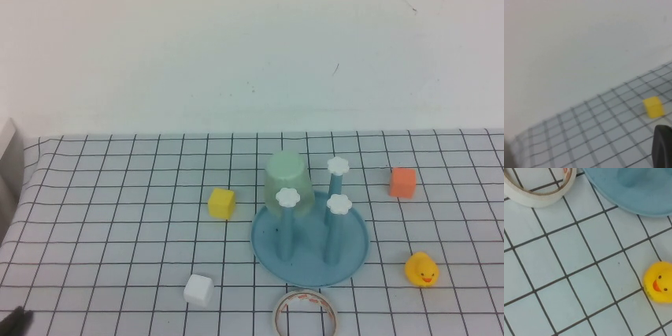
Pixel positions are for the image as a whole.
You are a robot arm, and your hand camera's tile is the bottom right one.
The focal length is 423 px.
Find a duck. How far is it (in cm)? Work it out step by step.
Location: (664, 282)
Endpoints: (655, 302), (671, 263)
Span in the image = √((671 − 655)² + (302 − 263)²) = 42 px
Physical span ≈ 4.6 cm
Distance from the camera = focal length × physical span ÷ span in the image = 423 × 4.6 ÷ 42 = 46.3 cm
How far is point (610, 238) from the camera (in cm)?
47.4
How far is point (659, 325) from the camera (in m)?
0.479
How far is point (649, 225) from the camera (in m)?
0.500
